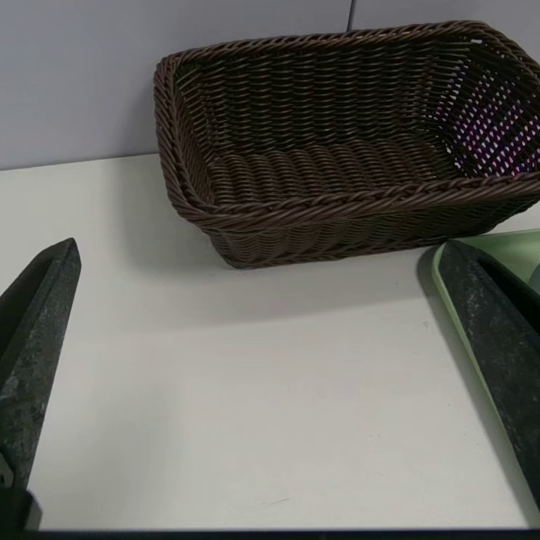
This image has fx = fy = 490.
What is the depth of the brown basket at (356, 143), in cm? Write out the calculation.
Real span ≈ 18.9 cm
Opposite edges: (369, 31), (392, 249)
Apparent span = √((392 - 369)² + (249 - 31)²) = 219 px
Depth = focal length × real span / apparent span = 490 × 18.9 / 219 = 42.3 cm
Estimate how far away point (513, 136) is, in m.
0.386
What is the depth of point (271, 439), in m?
0.310
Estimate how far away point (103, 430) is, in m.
0.319
